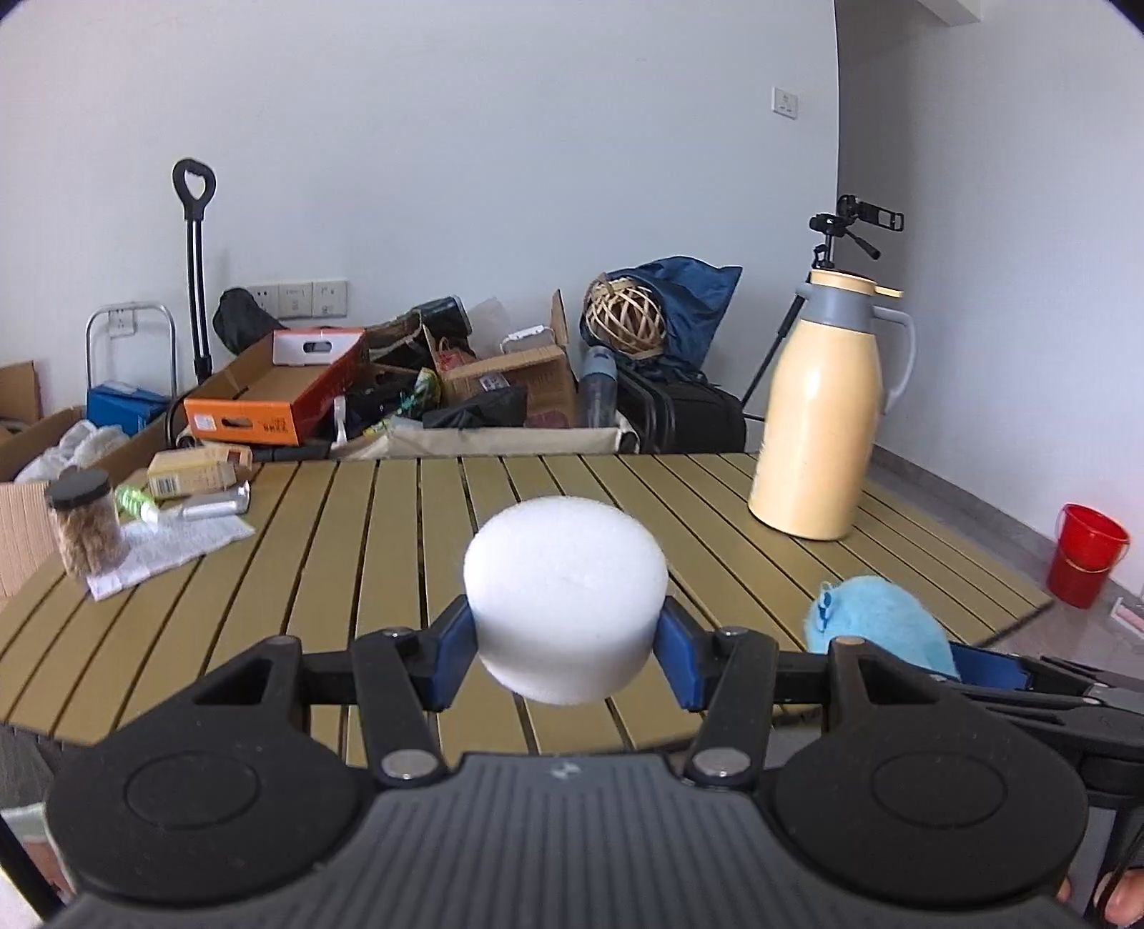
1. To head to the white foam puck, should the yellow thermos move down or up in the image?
Down.
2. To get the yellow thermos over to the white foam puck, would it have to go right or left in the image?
Left.
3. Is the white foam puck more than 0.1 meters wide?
No.
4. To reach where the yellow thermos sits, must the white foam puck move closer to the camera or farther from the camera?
Farther.
